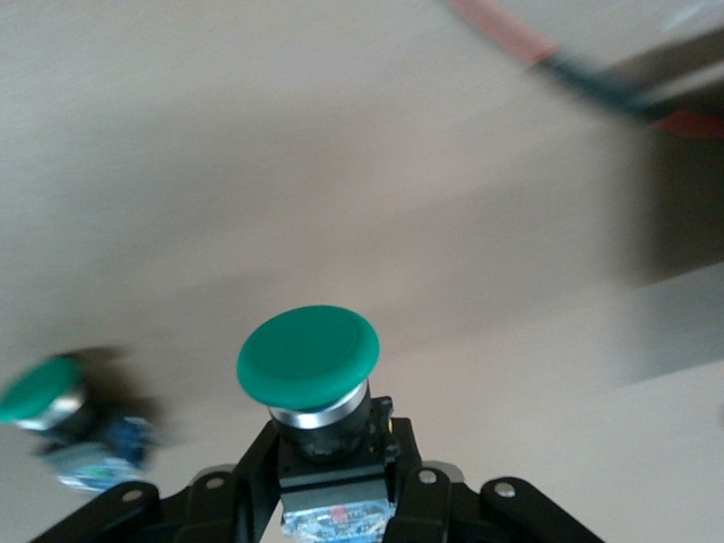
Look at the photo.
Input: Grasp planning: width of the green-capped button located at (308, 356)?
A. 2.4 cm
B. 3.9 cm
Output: B
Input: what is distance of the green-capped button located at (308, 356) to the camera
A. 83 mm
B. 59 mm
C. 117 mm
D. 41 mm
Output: C
